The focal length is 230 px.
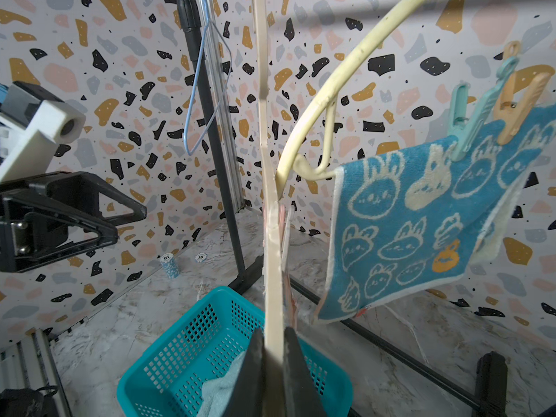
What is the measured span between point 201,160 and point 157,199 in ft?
0.657

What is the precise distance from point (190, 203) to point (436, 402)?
85.0 centimetres

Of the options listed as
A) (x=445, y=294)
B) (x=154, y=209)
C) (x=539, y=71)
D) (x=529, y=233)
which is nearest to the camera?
(x=539, y=71)

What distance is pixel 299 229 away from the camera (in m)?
0.903

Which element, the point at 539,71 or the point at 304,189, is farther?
the point at 304,189

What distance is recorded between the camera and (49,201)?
210 mm

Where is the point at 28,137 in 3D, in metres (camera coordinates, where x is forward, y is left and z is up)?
(0.207, 0.226, 0.060)

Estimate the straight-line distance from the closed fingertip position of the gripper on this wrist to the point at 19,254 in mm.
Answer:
253

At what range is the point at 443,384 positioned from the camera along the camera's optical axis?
17.81 inches

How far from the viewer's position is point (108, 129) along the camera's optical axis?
629 millimetres

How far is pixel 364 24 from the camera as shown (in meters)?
0.498

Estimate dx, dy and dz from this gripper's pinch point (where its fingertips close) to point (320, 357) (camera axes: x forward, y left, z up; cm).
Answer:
(33.3, -7.8, -20.2)

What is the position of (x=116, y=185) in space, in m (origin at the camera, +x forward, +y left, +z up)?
(0.678, 0.476, 0.062)

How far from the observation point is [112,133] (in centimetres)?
63.7

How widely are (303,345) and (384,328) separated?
244 mm

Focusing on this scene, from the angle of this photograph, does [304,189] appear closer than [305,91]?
No

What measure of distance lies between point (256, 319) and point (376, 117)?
1.694 feet

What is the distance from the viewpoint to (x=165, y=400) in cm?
47.3

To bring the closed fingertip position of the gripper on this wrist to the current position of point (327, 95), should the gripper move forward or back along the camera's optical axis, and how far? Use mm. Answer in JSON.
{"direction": "forward", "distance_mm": 59}

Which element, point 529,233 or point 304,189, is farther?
point 304,189

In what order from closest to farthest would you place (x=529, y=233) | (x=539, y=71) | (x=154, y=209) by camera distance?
(x=539, y=71), (x=529, y=233), (x=154, y=209)

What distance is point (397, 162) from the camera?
0.641ft

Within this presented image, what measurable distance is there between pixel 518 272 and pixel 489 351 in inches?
6.71

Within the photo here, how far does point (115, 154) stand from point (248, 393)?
0.771 metres

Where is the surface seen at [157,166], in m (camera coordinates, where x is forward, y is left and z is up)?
(0.752, 0.393, 0.127)

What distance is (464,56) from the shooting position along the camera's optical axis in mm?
426

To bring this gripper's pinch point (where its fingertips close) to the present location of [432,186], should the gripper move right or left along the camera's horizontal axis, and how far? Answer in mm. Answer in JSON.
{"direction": "right", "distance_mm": 143}
